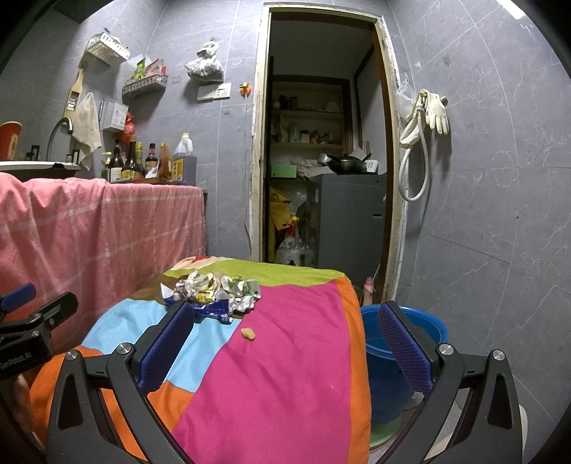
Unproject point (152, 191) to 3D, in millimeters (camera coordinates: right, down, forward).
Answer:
(-354, -125, 508)

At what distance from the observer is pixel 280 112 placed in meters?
2.054

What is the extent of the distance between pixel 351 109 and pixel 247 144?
163.2cm

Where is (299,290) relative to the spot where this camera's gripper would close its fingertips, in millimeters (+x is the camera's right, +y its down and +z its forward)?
(33, 74, 321)

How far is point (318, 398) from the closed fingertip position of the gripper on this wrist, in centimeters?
16.4

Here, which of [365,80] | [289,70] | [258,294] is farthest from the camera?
[289,70]

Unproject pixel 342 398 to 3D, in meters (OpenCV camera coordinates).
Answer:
(0.069, 0.186, 0.197)

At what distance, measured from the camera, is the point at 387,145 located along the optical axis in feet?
3.362

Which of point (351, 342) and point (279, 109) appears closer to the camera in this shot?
point (351, 342)

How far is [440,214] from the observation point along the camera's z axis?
78.8cm

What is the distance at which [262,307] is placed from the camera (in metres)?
0.383

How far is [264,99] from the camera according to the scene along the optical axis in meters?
0.922

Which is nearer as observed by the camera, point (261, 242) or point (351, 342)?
point (351, 342)

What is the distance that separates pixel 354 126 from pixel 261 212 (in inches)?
63.92

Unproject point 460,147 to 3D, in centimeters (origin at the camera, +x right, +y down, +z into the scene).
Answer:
(70.7, -36.2, 60.4)

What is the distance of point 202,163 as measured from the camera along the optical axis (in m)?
0.939

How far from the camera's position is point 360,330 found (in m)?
0.324

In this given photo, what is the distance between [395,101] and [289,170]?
4.288ft

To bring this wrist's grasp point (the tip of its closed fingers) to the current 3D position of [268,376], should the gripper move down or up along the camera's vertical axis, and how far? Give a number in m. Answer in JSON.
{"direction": "down", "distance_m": 0.128}

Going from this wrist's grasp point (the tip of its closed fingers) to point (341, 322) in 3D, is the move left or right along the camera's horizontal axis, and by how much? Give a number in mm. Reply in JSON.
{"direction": "right", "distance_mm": 95}

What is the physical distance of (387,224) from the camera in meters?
1.088

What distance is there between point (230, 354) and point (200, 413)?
97mm

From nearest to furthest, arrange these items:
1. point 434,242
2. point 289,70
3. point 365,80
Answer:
1. point 434,242
2. point 365,80
3. point 289,70

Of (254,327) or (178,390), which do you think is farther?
(254,327)

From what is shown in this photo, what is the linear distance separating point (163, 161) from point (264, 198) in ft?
1.747

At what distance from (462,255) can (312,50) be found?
197.5cm

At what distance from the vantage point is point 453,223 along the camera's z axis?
0.702m
